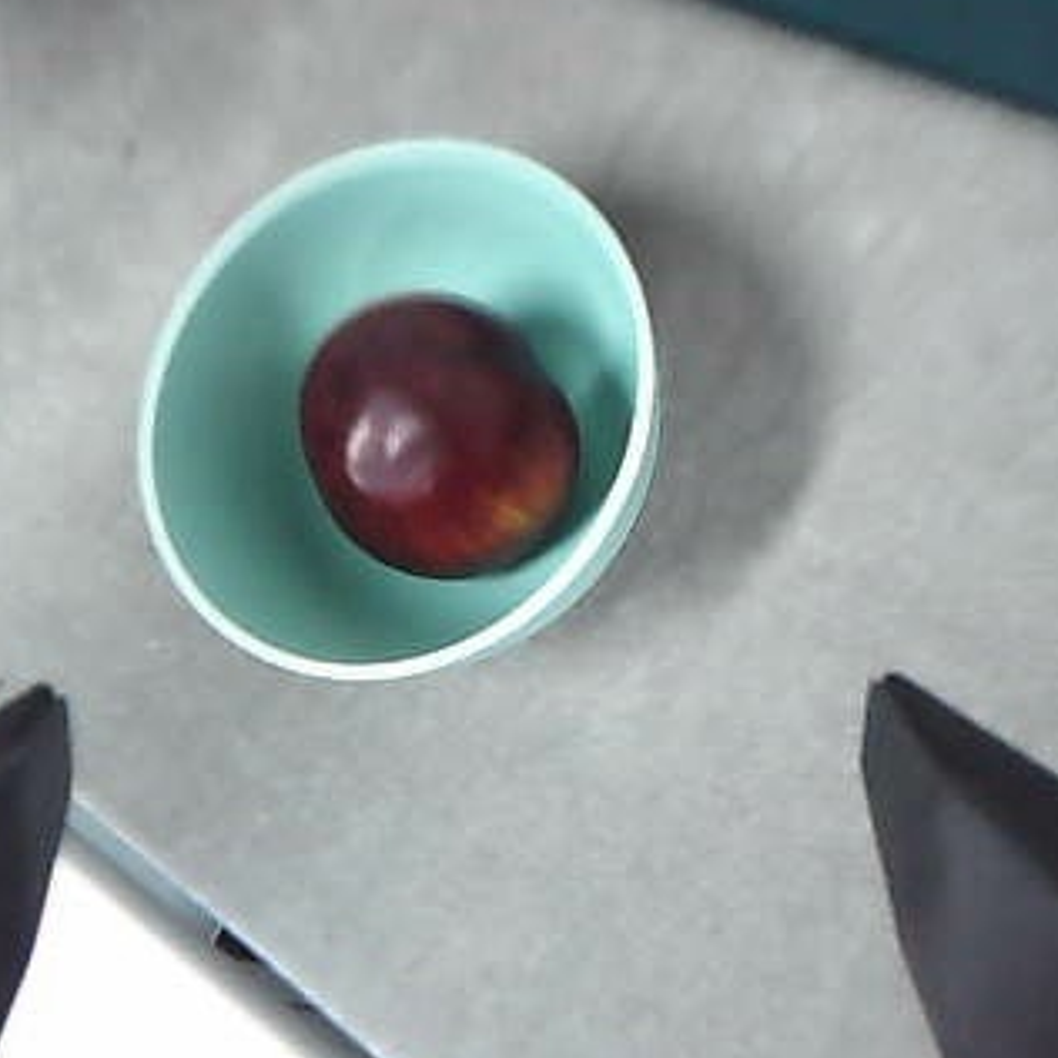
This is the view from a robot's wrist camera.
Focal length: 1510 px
1. Which side should I shove the bowl at [246, 540] from, right or left, so it slides out of the frame across the closer side edge?
right
2. Should the camera pan right to bring the bowl at [246, 540] to the centre of the shot?
no
